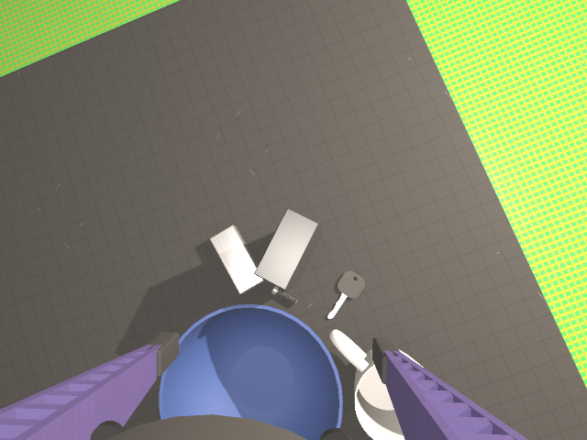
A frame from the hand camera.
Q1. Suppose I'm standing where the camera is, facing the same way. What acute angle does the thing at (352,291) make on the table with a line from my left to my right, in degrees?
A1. 56

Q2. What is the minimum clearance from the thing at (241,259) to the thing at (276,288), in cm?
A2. 1.2

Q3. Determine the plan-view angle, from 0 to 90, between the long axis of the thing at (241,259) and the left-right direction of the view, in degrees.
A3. 60

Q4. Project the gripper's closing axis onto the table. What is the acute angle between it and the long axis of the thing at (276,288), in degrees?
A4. 27

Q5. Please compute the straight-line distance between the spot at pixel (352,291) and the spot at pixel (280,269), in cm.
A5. 11.5

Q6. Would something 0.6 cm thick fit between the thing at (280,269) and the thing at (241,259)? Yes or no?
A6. Yes

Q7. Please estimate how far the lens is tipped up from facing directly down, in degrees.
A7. 9

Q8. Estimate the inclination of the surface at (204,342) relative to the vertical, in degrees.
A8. 29

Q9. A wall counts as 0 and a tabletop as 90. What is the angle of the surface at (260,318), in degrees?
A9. 34

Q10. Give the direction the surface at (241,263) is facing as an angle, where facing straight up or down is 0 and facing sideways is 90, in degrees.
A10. 0

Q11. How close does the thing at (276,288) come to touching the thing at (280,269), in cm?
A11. 1.0

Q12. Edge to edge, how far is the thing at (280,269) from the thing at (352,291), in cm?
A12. 3.7

